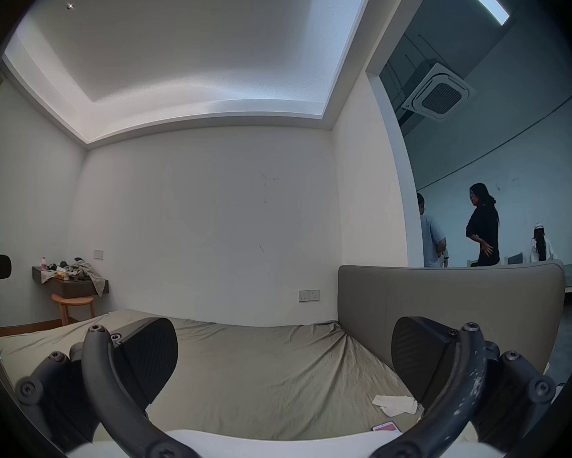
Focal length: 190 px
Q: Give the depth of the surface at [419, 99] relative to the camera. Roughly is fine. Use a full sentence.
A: Seen from the camera, the surface at [419, 99] lies at a depth of 198 cm.
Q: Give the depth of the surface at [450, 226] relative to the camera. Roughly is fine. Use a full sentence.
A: Seen from the camera, the surface at [450, 226] lies at a depth of 352 cm.
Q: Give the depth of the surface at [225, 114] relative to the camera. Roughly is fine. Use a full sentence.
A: Seen from the camera, the surface at [225, 114] lies at a depth of 158 cm.
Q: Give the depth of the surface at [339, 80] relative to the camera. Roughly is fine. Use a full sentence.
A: Seen from the camera, the surface at [339, 80] lies at a depth of 114 cm.
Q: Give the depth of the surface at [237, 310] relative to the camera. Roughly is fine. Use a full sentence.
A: Seen from the camera, the surface at [237, 310] lies at a depth of 143 cm.
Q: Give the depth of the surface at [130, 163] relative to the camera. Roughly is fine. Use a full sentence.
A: Seen from the camera, the surface at [130, 163] lies at a depth of 156 cm.
